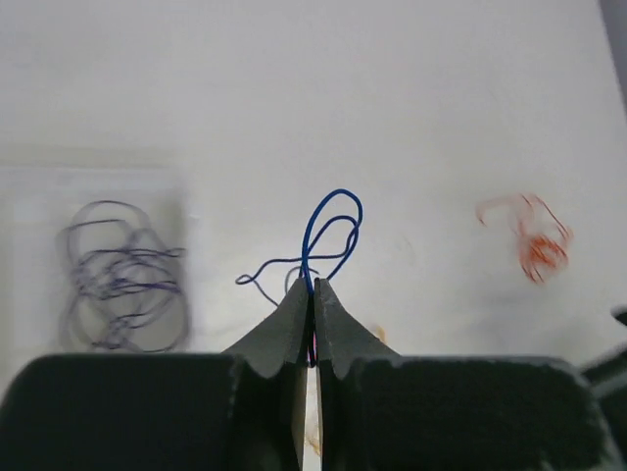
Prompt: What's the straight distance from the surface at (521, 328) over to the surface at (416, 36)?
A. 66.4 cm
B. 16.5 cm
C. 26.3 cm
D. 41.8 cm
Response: D

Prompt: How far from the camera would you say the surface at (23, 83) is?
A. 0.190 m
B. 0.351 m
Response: B

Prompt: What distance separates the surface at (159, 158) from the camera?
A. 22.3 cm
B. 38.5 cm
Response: B

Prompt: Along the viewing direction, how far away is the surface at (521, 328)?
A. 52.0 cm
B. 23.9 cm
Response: A

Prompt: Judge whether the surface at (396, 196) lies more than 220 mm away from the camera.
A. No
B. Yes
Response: B

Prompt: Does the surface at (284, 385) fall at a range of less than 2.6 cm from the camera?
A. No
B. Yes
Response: A

